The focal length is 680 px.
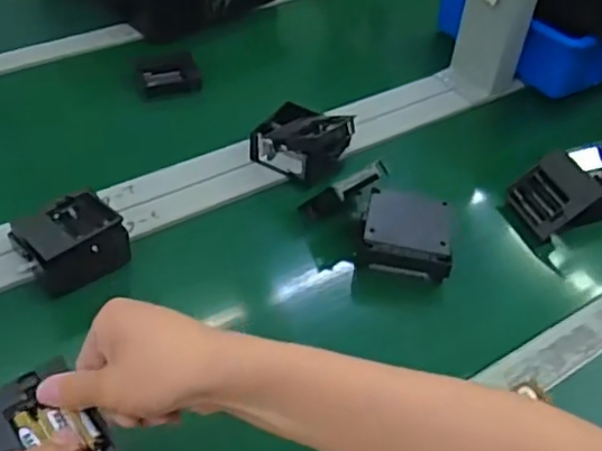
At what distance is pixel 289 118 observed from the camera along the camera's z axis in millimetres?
800

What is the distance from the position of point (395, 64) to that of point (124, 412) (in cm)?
106.0

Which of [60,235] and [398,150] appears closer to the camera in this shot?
[60,235]

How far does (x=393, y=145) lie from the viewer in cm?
86.3

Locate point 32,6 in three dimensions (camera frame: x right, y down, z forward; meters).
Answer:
(-0.474, -0.387, 1.174)

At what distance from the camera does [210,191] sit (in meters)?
0.744

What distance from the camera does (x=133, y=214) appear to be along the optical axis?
711mm

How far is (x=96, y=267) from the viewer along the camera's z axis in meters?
0.629

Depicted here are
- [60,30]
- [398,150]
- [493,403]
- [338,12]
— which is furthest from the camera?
[338,12]

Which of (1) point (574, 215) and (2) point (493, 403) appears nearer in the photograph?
(2) point (493, 403)

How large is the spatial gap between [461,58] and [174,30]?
1.416ft

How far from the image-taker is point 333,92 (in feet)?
5.660

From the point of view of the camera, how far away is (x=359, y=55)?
161.6 cm

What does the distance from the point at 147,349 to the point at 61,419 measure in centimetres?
8.0

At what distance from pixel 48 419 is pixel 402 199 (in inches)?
16.03

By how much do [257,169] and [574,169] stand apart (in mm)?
340

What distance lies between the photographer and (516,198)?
2.505 ft

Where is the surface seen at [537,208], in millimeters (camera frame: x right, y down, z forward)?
(254, -19, 739)

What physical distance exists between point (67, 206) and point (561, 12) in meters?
0.635

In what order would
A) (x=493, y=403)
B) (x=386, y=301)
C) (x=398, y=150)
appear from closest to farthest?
1. (x=493, y=403)
2. (x=386, y=301)
3. (x=398, y=150)

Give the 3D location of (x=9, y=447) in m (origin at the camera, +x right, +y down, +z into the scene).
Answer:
(-0.180, 0.137, 0.417)

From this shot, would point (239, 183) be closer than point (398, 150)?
Yes

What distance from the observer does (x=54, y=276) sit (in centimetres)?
60.4
